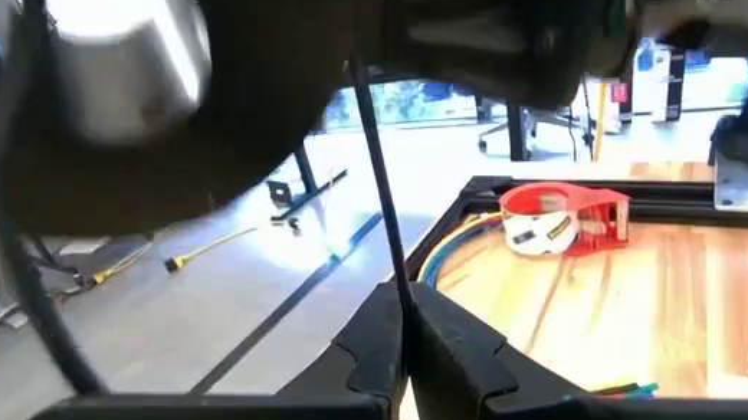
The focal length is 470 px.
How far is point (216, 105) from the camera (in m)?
0.090
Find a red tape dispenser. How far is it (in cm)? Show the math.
Location: (566, 217)
Opposite edges: (504, 218), (627, 218)
Size in the image = 627 - 504 = 123 px
Actual size ≈ 12.8 cm
Depth = focal length · actual size / size in the image = 470 · 12.8 / 123 = 48.9 cm
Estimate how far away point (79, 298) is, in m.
2.618
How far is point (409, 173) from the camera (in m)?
3.070
